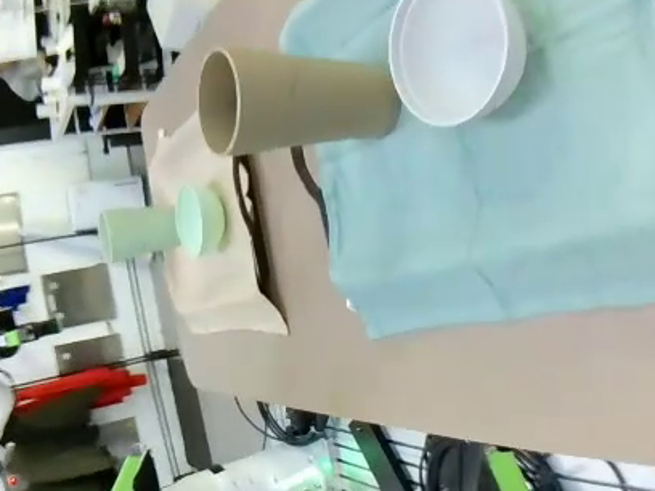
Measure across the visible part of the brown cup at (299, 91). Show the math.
True size ≈ 7.1 cm
Endpoints: (299, 56), (299, 145)
Apparent size = 145 - 56 = 89 px
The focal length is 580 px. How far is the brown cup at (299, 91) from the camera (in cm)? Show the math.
Depth = focal length * true size / apparent size = 580 * 7.1 / 89 = 46.3 cm
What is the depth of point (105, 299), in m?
4.30
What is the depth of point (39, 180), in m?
4.09
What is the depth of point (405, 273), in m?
0.50
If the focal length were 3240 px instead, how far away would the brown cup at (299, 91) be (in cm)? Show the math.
Depth = focal length * true size / apparent size = 3240 * 7.1 / 89 = 258.5 cm
